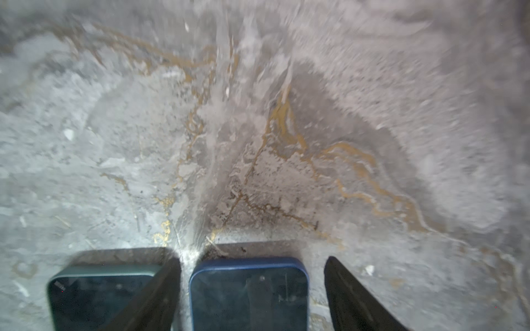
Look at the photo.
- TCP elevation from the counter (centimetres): 2
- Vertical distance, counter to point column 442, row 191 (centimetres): 0
